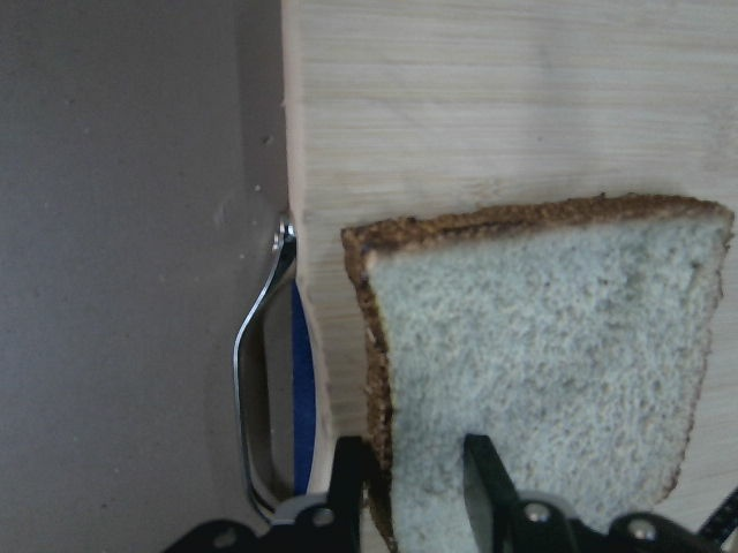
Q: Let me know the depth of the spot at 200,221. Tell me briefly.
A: The spot at 200,221 sits 139 millimetres from the camera.
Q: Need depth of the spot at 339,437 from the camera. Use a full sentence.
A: From the viewpoint of this photo, the spot at 339,437 is 152 millimetres away.
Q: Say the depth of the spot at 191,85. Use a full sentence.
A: As far as I can tell, the spot at 191,85 is 129 millimetres from the camera.
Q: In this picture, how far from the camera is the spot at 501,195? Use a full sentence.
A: As far as I can tell, the spot at 501,195 is 142 millimetres from the camera.
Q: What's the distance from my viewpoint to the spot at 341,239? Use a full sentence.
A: The camera is separated from the spot at 341,239 by 135 millimetres.
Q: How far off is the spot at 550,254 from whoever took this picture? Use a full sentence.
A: Looking through the camera, the spot at 550,254 is about 135 millimetres away.
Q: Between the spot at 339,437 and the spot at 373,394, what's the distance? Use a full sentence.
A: As the crow flies, the spot at 339,437 to the spot at 373,394 is 21 millimetres.
